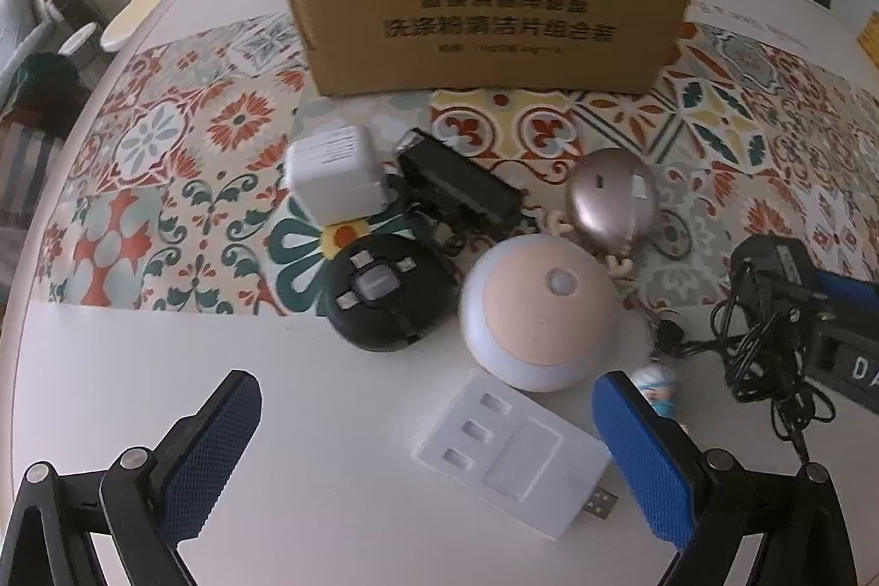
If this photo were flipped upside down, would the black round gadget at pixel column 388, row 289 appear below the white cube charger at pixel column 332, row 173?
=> no
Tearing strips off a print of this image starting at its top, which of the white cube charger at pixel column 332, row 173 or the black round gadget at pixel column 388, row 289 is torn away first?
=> the white cube charger
